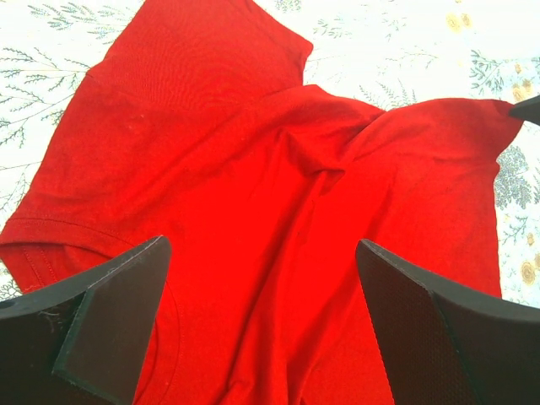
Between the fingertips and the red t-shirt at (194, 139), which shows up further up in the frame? the red t-shirt at (194, 139)
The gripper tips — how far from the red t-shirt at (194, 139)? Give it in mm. approximately 176 millimetres
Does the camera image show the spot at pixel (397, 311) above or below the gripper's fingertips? below
